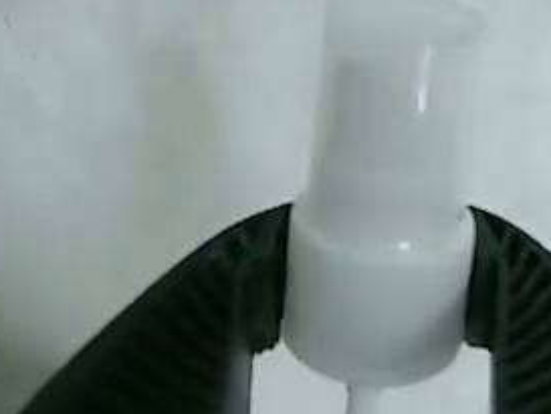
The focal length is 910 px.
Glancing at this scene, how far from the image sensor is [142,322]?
0.365 feet

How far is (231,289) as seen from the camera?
0.12m

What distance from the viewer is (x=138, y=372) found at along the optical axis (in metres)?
0.10

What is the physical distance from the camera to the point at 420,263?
0.390 ft

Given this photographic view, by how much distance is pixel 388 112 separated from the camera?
0.11 m

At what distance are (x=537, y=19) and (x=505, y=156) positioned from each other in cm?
3.0

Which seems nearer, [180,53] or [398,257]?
[398,257]

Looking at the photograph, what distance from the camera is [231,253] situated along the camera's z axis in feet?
0.41

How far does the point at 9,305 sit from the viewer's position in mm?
217

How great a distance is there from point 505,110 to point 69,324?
0.360 ft

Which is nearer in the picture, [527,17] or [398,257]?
[398,257]

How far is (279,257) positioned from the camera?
5.06 inches

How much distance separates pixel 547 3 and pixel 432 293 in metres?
0.08

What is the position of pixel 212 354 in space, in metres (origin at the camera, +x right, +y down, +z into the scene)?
(-0.007, 0.017, 0.108)

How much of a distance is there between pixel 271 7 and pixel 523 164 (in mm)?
61

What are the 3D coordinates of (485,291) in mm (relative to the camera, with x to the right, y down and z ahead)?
(29, 12, 123)

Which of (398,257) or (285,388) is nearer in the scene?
(398,257)

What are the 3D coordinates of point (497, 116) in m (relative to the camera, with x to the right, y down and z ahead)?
(0.045, -0.018, 0.181)

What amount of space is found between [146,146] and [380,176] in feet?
0.29

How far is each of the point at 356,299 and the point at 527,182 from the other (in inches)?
3.14

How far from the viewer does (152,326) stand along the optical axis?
11.1 centimetres
